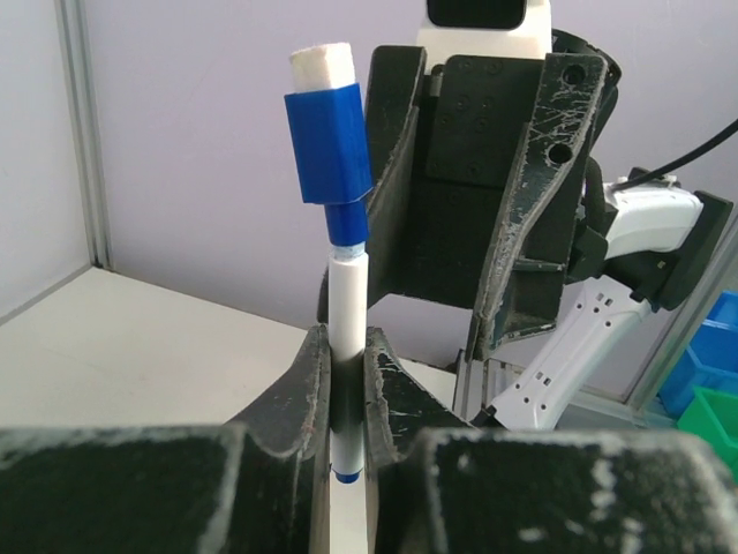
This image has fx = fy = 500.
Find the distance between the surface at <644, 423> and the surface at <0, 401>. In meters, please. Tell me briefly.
My estimate is 0.954 m.
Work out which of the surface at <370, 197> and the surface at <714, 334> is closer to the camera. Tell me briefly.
The surface at <370, 197> is the nearer one.
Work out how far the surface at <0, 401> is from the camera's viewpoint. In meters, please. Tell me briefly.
Maybe 0.640 m.
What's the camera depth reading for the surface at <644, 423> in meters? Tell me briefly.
That's 0.807 m.
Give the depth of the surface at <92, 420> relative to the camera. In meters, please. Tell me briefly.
The camera is 0.639 m from the surface at <92, 420>.
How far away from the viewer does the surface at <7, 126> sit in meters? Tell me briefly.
Looks like 0.712 m.
